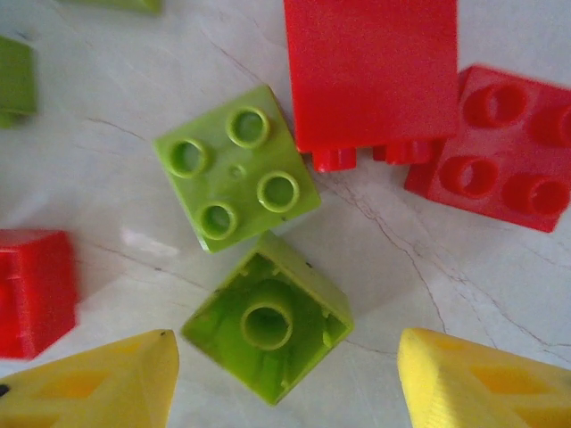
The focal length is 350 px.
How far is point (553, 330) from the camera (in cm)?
10.3
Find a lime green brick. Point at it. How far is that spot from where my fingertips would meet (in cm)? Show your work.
Where the fingertips would meet: pixel (286, 347), depth ≈ 9.3 cm
Lime green brick: pixel (16, 55), depth ≈ 9.4 cm
Forward = object depth − fingertip depth = 9.4 − 9.3 = 0.1 cm
Right of the fingertips ≈ -7.3 cm
Down from the fingertips ≈ -7.8 cm
Total distance = √(forward² + right² + down²) = √(0.1² + (-7.3)² + (-7.8)²) = 10.7 cm
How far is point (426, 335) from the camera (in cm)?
8.2
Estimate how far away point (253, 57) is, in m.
0.096
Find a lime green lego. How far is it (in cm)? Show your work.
Location: (238, 176)
Opposite edges: (209, 112), (263, 231)
Span in pixels = √((263 − 209)² + (231 − 112)²) = 131 px
Actual span ≈ 3.1 cm
Depth = focal length × actual span ÷ span in pixels = 350 × 3.1 ÷ 131 = 8.3 cm
